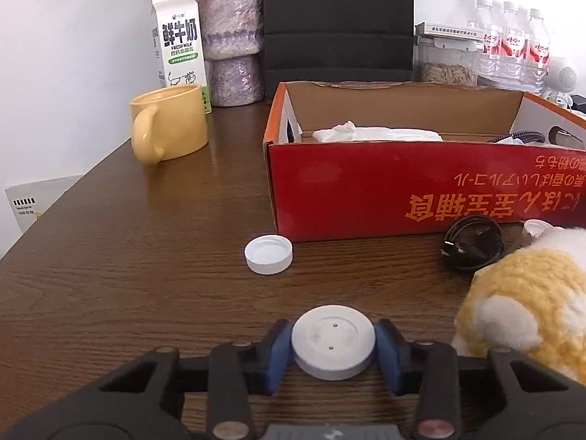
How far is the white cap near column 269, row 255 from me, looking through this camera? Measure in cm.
21.5 cm
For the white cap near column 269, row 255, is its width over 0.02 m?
yes
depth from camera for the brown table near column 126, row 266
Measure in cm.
21.9 cm
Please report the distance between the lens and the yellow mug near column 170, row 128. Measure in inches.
14.1 in
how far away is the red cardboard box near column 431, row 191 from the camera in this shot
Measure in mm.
219 mm
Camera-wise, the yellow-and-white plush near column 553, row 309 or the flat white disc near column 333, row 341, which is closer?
the yellow-and-white plush
